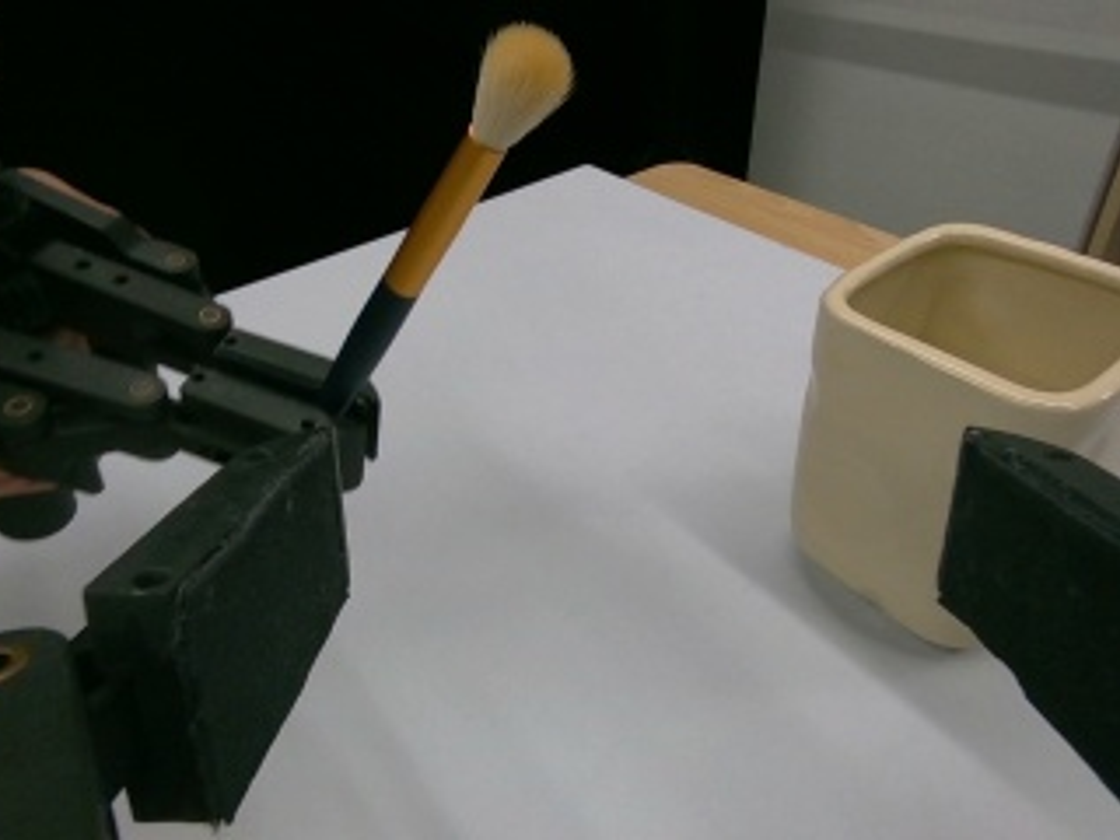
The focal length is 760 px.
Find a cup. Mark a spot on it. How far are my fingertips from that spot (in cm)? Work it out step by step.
Where the fingertips would meet: pixel (636, 463), depth: about 11.2 cm
Cup: pixel (988, 330), depth: about 26.1 cm
Forward = object depth - fingertip depth = 26.1 - 11.2 = 14.9 cm
Right of the fingertips: about 13.3 cm
Down from the fingertips: about -3.7 cm
Straight-line distance = sqrt(forward^2 + right^2 + down^2) = sqrt(14.9^2 + 13.3^2 + (-3.7)^2) = 20.3 cm
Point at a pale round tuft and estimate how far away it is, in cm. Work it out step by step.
Position in the image: (523, 89)
Edges: (482, 80), (564, 97)
Size in pixels = sqrt((564 - 482)^2 + (97 - 80)^2) = 84 px
Physical size: about 1.2 cm
Distance from the camera = focal length * physical size / size in pixels = 760 * 1.2 / 84 = 10.9 cm
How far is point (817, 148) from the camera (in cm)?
164.1
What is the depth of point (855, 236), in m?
0.53
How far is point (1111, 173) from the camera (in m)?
1.22
